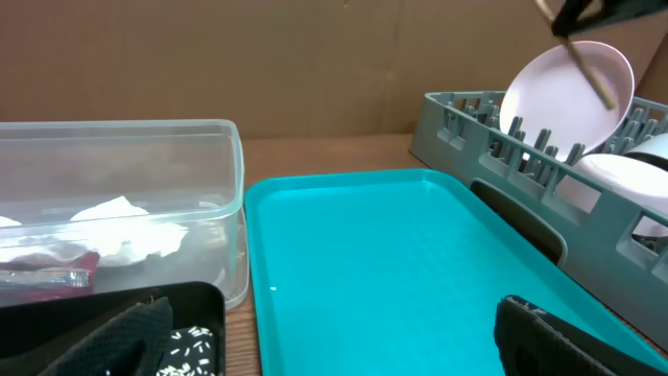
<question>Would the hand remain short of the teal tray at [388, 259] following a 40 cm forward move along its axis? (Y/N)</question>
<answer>N.</answer>
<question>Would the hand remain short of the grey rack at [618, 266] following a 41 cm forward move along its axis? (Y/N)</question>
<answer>N.</answer>
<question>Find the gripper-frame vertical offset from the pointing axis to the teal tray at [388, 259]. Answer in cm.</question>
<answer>It's 15.4 cm down in the gripper's frame.</answer>
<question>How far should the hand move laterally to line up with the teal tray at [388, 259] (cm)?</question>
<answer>Close to 5.7 cm to the right.</answer>
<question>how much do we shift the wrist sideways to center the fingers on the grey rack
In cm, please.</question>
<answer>My estimate is 27.1 cm to the right.</answer>
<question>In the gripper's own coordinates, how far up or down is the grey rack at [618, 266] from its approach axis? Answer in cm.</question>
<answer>The gripper should go 13.6 cm down.</answer>
